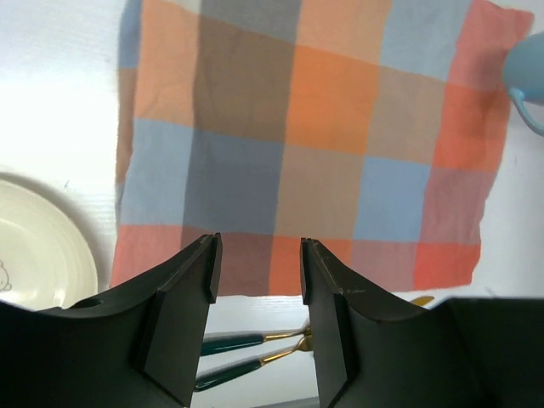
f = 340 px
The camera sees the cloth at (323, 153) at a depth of 14.8 inches.
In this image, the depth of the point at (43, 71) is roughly 11.1 inches.
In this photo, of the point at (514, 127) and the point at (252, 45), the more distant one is the point at (514, 127).
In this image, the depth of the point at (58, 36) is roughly 11.1 inches.
